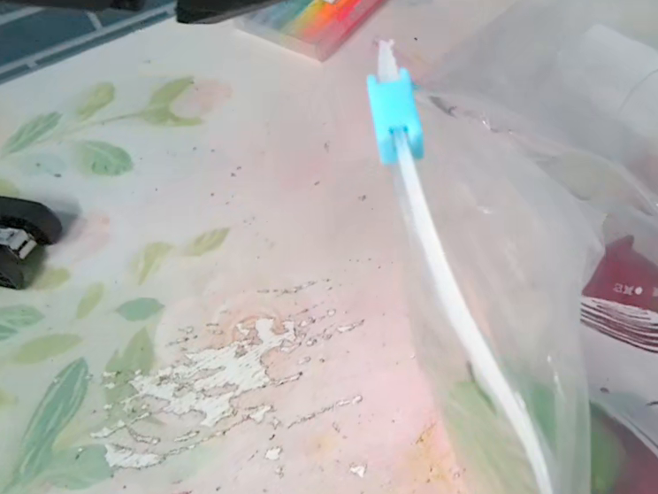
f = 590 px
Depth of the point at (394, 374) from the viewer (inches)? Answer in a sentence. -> I'd estimate 14.8 in.
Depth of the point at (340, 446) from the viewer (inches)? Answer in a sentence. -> I'd estimate 14.2 in.
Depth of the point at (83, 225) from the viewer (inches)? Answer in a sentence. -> I'd estimate 19.2 in.
